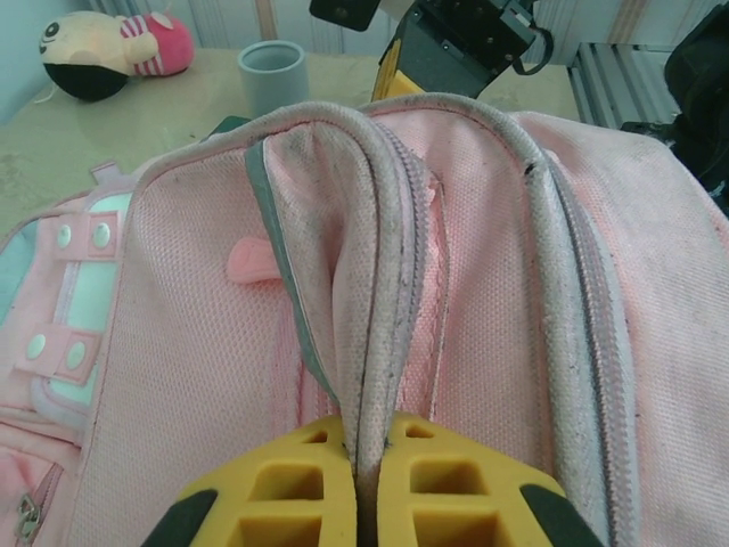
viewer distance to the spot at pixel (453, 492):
7.3 centimetres
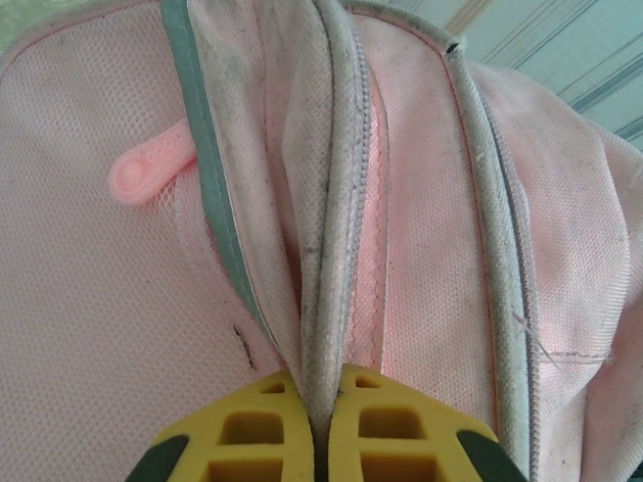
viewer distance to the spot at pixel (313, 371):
7.5 centimetres
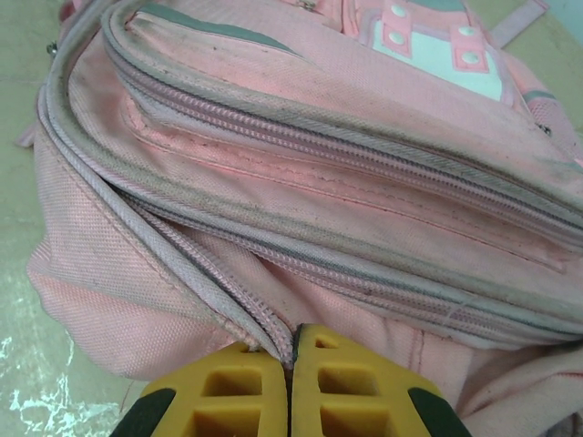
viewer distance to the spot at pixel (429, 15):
29.1 centimetres
